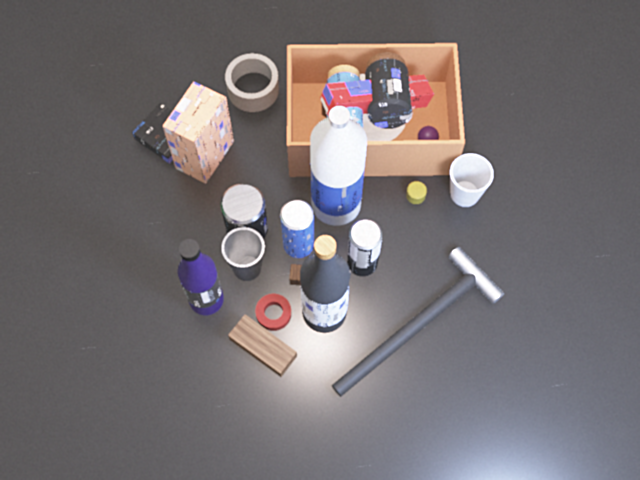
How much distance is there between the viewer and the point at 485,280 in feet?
5.268

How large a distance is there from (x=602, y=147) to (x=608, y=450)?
1.813 ft

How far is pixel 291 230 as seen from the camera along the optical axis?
5.036 feet

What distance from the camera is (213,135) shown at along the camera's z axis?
162.5cm

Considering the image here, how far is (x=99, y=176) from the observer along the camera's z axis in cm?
171.1

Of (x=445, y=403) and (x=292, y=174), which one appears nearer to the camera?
(x=445, y=403)

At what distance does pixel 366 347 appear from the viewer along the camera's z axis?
1.588m

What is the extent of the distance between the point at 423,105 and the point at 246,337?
52.0cm

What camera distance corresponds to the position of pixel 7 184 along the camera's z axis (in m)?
1.705

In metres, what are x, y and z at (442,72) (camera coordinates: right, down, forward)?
(0.227, -0.310, 1.752)

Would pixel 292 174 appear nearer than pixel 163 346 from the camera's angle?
No

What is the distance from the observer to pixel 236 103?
1.753 metres

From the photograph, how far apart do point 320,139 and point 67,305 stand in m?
0.535

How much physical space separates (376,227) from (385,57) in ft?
1.073

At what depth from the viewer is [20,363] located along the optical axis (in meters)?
1.578

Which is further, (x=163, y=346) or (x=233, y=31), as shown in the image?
(x=233, y=31)

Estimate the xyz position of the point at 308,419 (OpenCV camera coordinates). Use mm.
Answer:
(-19, 292, 1542)
